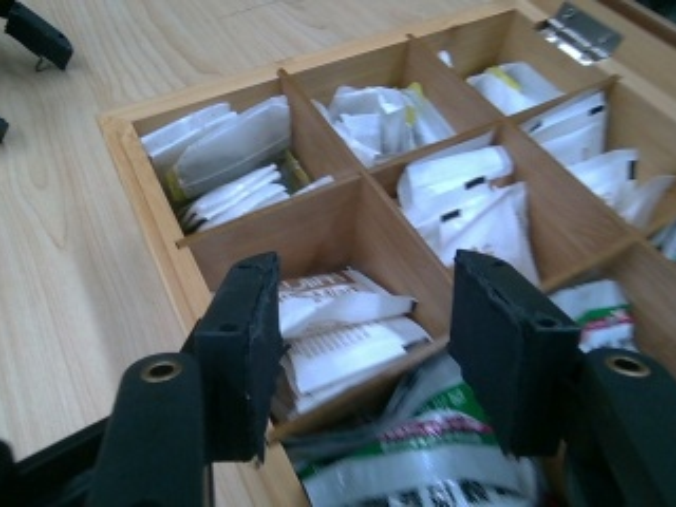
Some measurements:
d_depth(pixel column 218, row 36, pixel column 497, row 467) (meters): 0.224
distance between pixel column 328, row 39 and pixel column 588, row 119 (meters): 0.214
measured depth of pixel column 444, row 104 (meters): 0.219
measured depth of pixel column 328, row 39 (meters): 0.353
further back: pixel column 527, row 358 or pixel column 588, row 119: pixel column 588, row 119
